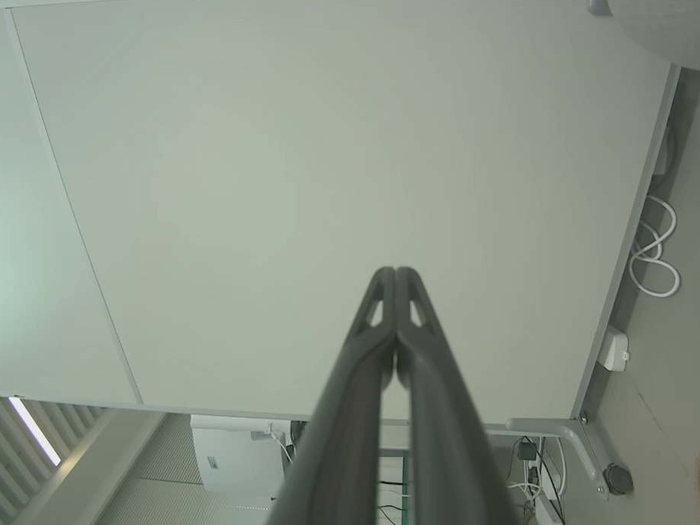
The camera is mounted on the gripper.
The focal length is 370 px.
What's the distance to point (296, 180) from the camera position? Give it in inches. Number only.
28.9
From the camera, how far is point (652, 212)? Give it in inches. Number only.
27.1
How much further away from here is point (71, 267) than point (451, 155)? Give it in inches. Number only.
9.8
